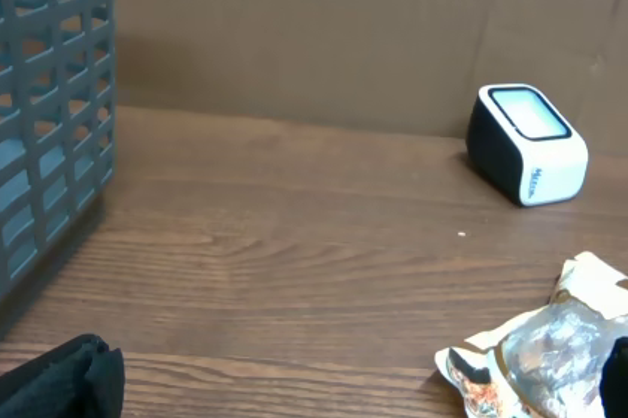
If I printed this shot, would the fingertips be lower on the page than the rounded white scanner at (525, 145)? Yes.
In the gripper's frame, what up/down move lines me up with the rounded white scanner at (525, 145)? 9.4 cm down.
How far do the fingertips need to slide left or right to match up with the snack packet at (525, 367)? 10.6 cm to the right.
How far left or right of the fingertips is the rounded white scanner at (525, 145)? 17.5 cm to the right.
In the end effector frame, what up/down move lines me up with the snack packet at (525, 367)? 14.5 cm down.
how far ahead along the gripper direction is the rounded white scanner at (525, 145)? Roughly 37.5 cm.
